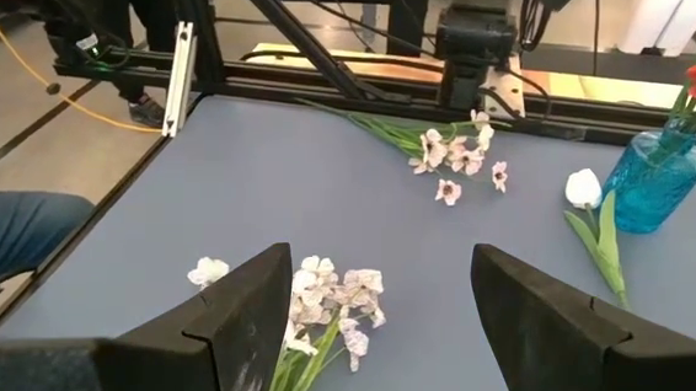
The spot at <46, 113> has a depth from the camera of 195 cm.
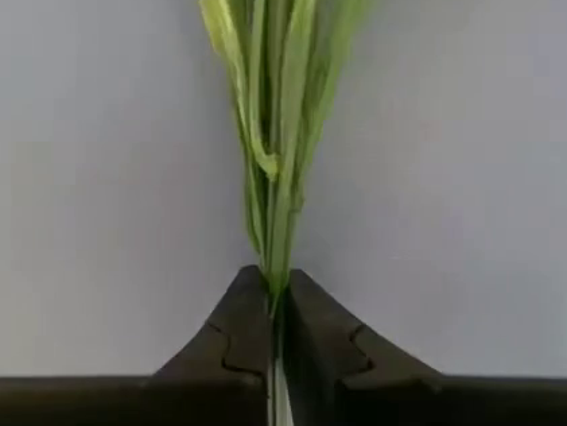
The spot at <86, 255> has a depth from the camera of 10 cm.
